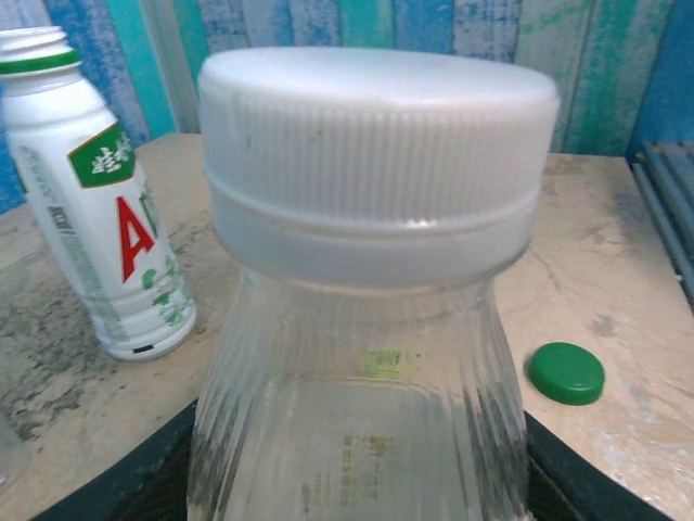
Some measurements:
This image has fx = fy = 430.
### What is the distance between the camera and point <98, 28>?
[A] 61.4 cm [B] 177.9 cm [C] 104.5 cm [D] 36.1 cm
[A] 61.4 cm

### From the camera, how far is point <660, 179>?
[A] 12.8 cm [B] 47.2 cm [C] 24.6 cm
[B] 47.2 cm

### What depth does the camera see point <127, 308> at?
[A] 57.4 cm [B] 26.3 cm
[B] 26.3 cm

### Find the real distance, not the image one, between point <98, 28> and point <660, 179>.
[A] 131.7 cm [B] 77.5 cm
[B] 77.5 cm

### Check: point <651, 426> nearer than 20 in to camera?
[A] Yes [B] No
[A] Yes

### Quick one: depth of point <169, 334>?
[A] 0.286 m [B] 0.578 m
[A] 0.286 m

